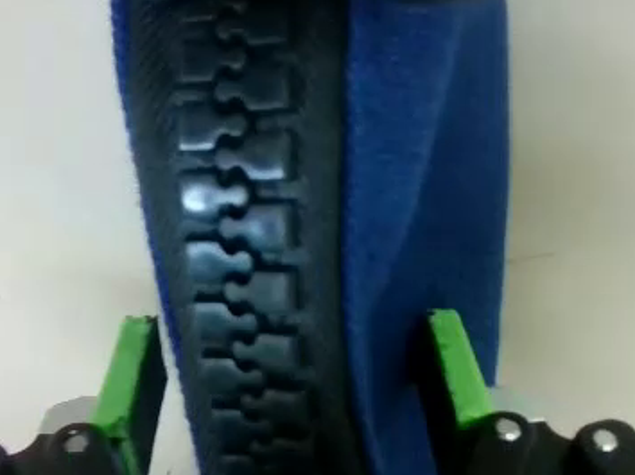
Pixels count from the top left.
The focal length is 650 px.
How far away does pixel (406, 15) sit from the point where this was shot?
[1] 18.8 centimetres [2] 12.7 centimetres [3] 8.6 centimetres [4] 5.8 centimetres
3

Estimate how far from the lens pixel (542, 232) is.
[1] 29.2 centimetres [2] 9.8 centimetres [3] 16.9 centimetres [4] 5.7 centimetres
3

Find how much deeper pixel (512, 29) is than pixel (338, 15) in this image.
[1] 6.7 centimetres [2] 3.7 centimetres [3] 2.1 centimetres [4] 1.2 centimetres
1

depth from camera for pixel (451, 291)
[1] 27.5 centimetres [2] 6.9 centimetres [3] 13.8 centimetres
3

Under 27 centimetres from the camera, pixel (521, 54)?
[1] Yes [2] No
1

